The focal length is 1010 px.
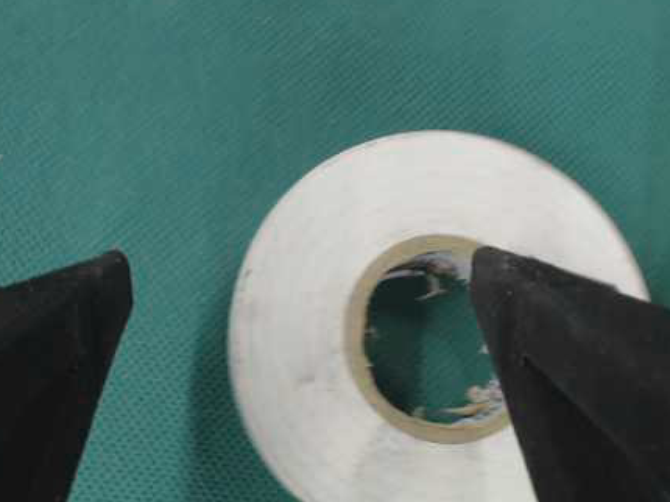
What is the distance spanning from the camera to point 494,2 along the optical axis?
0.698ft

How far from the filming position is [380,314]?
0.641 feet

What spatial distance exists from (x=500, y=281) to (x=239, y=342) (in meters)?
0.05

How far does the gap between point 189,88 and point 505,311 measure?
9.0 centimetres

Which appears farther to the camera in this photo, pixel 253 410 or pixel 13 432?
pixel 253 410

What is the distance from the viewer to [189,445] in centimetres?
18.7

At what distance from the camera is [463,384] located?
7.68 inches

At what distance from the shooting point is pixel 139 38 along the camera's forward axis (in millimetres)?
201

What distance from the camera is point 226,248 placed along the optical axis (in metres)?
0.20

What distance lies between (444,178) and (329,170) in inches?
0.80

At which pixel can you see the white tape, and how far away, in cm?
[303,354], 17.2 cm

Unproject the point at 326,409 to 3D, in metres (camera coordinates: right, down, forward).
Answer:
(-0.001, 0.027, 0.171)

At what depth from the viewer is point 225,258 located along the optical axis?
0.638 ft

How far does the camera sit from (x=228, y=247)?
0.20 meters

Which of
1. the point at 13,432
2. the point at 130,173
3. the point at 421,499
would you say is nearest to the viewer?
the point at 13,432

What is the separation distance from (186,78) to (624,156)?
9.0 cm

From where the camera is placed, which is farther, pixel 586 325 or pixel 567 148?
pixel 567 148

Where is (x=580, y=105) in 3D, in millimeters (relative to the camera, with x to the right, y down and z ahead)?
(50, -30, 211)
